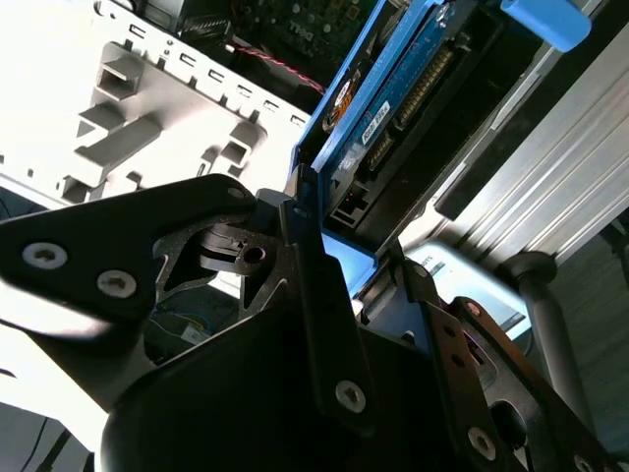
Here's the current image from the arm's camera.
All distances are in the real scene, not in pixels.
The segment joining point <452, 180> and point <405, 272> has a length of 0.208 m.
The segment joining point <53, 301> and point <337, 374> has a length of 0.048 m.
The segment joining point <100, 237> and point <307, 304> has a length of 0.043 m.
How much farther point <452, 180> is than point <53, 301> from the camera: 0.247 m.
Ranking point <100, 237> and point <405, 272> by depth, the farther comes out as point <405, 272>.
